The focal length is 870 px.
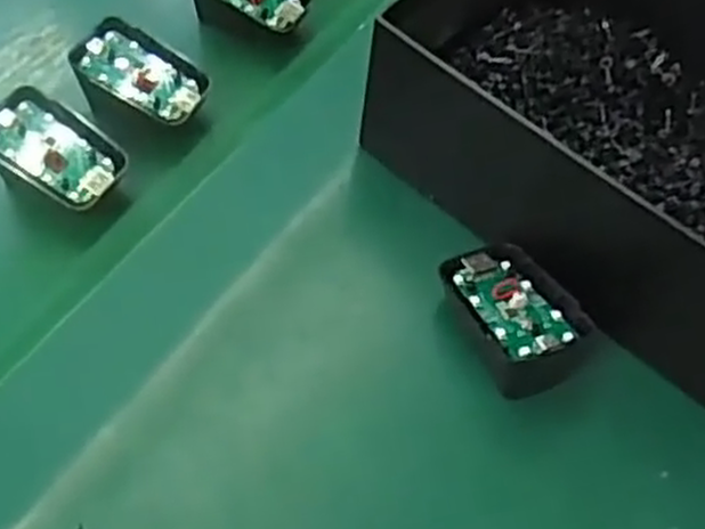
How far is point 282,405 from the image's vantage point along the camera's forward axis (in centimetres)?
38.4

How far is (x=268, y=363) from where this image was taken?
15.41 inches

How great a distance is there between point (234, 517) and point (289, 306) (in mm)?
99

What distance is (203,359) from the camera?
38.8 centimetres

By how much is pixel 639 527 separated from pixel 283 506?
5.77 inches

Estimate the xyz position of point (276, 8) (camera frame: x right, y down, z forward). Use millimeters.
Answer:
(-44, -146, 495)

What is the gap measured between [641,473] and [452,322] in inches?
4.05

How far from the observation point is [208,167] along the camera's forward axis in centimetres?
45.9

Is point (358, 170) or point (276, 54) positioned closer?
point (358, 170)

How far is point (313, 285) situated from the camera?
41.3 centimetres

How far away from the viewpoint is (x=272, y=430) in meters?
0.379

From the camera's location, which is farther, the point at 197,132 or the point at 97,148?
the point at 197,132

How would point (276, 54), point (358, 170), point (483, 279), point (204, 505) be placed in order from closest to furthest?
point (204, 505), point (483, 279), point (358, 170), point (276, 54)

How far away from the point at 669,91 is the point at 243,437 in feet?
0.970

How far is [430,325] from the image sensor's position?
408 millimetres

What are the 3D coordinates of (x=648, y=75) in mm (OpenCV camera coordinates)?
(160, -102, 478)

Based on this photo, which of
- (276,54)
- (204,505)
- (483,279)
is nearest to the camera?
(204,505)

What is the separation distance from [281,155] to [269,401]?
14.4cm

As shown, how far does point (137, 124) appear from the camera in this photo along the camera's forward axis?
473 millimetres

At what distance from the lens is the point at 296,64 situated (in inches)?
19.67

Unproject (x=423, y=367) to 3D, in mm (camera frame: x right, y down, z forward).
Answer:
(32, 46, 397)

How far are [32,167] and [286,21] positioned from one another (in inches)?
6.62

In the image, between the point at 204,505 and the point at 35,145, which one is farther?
the point at 35,145
